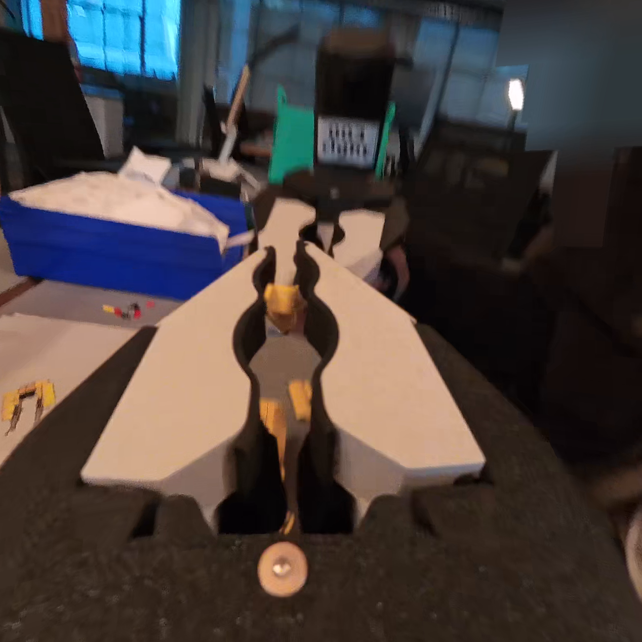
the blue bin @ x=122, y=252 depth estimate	49.4 centimetres.
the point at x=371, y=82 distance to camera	22.2 centimetres.
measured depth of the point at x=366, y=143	25.7 centimetres.
